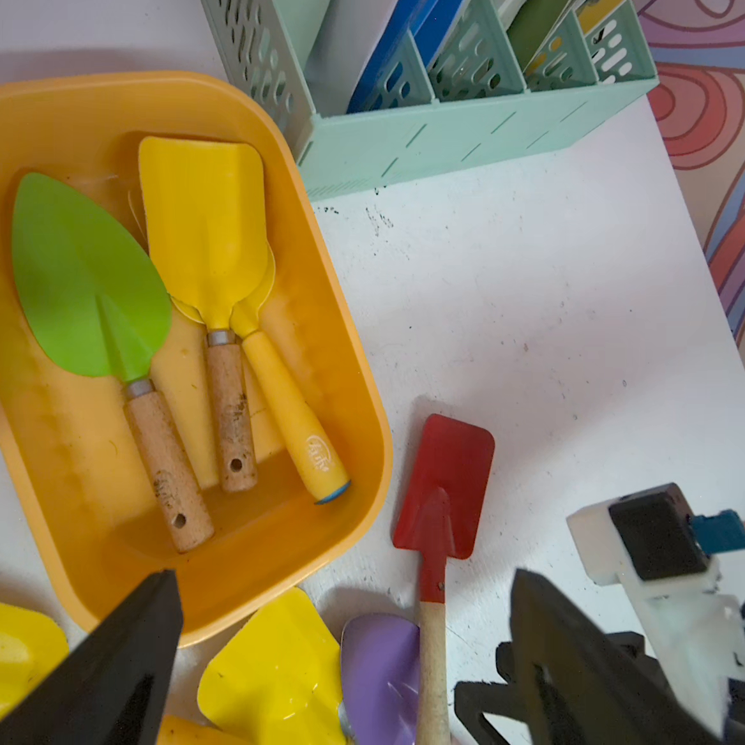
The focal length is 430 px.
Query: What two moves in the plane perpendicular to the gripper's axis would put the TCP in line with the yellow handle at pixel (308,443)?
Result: Left by 1.9 centimeters, down by 6.3 centimeters
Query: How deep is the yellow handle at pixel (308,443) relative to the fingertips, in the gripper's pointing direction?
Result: About 13.3 centimeters
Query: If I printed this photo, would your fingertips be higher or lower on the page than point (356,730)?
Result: Higher
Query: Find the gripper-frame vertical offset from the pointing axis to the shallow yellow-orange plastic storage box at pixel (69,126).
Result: Up by 8.7 centimeters
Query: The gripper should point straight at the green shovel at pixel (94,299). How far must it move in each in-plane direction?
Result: Left by 13.2 centimeters, up by 1.0 centimeters
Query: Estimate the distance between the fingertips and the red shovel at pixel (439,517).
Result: About 23.1 centimeters
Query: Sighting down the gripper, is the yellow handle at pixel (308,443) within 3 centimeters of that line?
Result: No
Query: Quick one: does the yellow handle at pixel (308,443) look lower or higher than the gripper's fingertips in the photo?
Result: Higher
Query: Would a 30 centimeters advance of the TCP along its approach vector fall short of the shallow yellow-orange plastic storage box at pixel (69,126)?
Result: No
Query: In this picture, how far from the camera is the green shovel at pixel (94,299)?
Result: About 22.9 centimeters
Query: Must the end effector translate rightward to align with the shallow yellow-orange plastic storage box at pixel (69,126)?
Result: No
